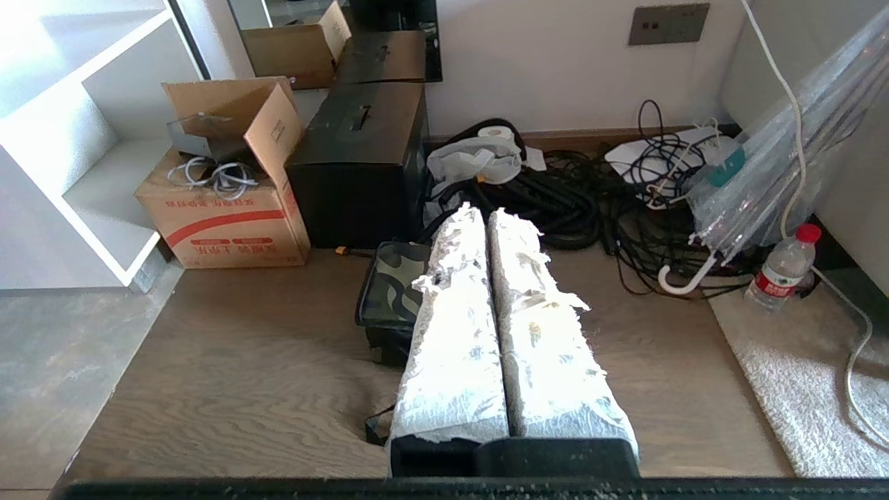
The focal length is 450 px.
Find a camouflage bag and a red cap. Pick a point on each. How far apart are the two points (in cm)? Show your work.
Camouflage bag: at (390, 301), depth ≈ 75.4 cm
Red cap: at (810, 231), depth ≈ 76.8 cm
Difference across the image ≈ 73.5 cm
Depth difference = 76.8 − 75.4 = 1.4 cm
Straight-line distance = √(difference across the image² + depth difference²) = √(73.5² + 1.4²) = 73.5 cm
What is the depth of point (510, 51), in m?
1.143
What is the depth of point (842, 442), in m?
0.716
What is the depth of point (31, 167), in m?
0.722
